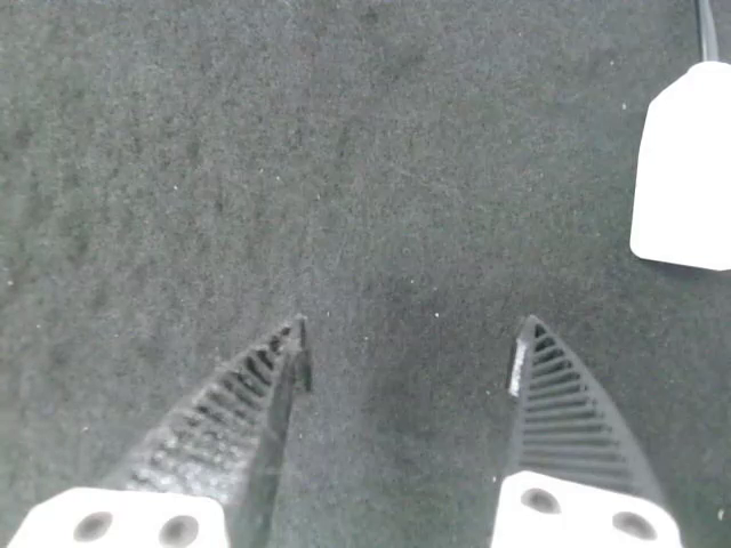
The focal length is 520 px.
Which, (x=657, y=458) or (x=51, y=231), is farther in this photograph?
(x=51, y=231)

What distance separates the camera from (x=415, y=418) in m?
0.148

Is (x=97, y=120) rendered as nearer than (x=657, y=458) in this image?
No

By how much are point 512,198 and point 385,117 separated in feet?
0.149

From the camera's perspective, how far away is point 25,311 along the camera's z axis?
6.31 inches

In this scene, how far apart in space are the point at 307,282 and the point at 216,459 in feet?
0.245

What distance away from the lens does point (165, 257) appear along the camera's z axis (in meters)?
0.159

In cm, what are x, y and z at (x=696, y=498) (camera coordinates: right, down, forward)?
(9.1, 6.3, 14.0)

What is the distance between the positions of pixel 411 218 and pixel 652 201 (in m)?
0.068

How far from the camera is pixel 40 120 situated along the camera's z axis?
0.168 metres

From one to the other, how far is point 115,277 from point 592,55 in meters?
0.159

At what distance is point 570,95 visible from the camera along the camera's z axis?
0.156 m

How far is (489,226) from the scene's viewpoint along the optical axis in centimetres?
15.3

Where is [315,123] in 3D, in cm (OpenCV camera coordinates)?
(-1.3, -4.4, 16.1)

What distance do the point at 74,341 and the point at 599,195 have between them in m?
0.162

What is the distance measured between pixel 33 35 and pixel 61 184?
0.053 meters

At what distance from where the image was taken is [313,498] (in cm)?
14.7

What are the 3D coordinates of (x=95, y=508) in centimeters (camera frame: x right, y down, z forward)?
(-3.7, 3.4, 7.3)

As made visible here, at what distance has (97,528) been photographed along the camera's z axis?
73 millimetres

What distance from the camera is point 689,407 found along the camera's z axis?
0.143m
